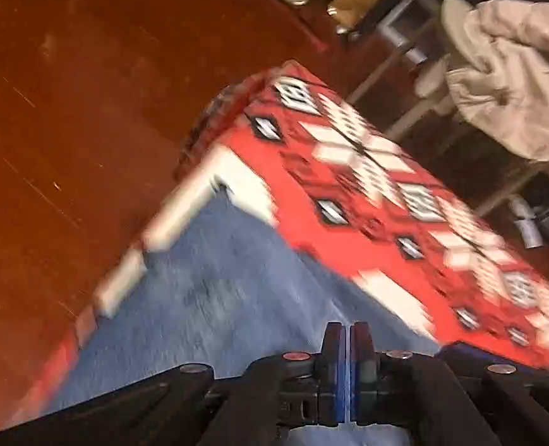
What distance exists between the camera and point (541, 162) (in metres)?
0.848

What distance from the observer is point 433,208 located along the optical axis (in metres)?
0.368

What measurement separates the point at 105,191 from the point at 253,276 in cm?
65.2

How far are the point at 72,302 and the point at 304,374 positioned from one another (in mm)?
648

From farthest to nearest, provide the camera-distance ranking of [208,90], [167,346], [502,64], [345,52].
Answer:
[345,52] > [208,90] > [502,64] > [167,346]

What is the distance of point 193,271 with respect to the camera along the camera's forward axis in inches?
7.59

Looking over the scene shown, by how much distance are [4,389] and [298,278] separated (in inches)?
21.58

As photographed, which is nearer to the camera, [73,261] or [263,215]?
[263,215]

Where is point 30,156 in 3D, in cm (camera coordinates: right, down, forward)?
(-43.1, -11.4, 73.7)

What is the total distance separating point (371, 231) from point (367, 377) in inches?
8.76

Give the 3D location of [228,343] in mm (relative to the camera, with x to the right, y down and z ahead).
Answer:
(-19, 48, 183)

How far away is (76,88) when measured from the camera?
2.808 ft

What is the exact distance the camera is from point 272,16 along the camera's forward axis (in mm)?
1346

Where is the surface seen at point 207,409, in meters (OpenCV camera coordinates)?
(-0.014, 0.036, 0.086)

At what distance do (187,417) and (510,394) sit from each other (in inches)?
2.28

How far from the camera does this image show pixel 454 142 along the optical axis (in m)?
1.395

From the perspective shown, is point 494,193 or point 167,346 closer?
point 167,346

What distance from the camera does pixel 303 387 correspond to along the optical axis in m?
0.099

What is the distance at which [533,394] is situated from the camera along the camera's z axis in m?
0.073

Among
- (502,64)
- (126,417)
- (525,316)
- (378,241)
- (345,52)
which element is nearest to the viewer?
(126,417)

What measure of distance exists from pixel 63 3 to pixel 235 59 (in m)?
0.469

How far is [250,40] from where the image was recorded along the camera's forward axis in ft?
4.047
